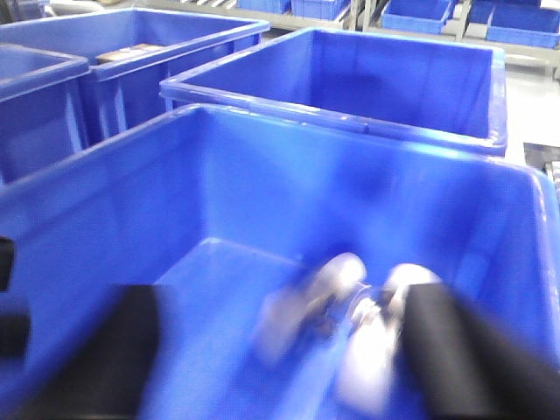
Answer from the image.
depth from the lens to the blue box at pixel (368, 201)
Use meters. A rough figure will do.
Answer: Roughly 0.42 metres.
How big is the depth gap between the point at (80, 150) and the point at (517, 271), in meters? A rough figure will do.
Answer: Roughly 0.23 metres.
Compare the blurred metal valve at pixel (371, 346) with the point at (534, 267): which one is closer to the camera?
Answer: The point at (534, 267).
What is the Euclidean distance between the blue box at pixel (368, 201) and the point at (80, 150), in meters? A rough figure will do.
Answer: Roughly 0.35 metres.
